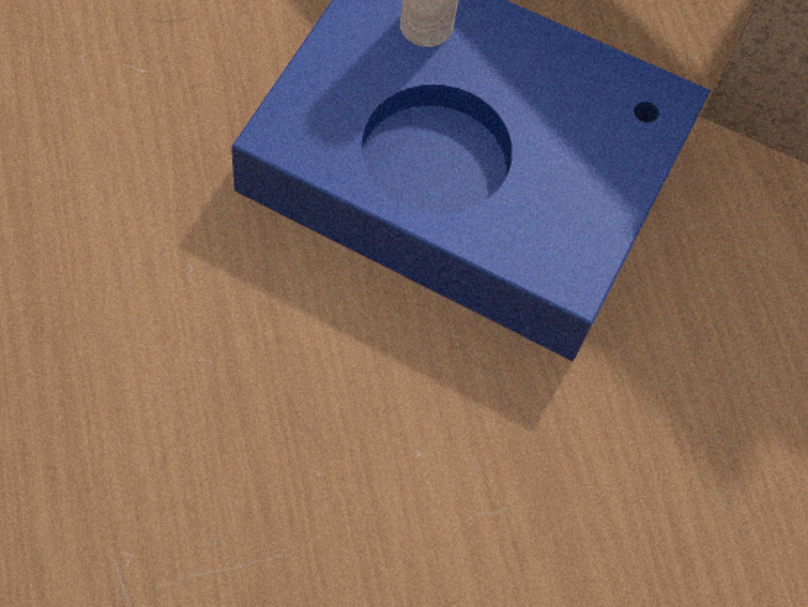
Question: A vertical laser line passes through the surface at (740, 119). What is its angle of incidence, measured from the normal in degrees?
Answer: 90°.

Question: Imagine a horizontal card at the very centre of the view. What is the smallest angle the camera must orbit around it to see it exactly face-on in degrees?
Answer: 25°.

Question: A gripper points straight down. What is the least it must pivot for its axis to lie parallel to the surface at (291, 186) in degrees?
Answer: 0°.

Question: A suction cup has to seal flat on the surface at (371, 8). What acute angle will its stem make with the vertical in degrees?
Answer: 0°.

